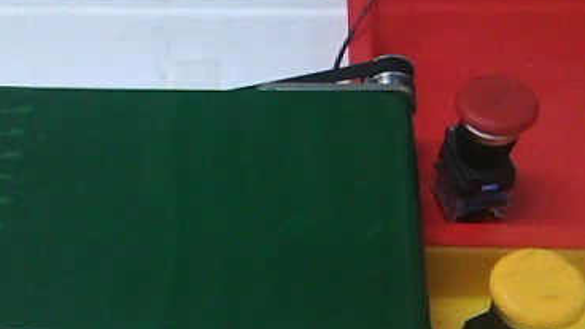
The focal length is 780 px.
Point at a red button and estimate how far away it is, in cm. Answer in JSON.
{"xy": [496, 105], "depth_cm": 37.4}
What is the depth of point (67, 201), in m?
0.367
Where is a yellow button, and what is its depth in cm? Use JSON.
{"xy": [539, 291], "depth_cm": 31.7}
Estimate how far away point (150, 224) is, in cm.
35.7
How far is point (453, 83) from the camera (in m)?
0.492
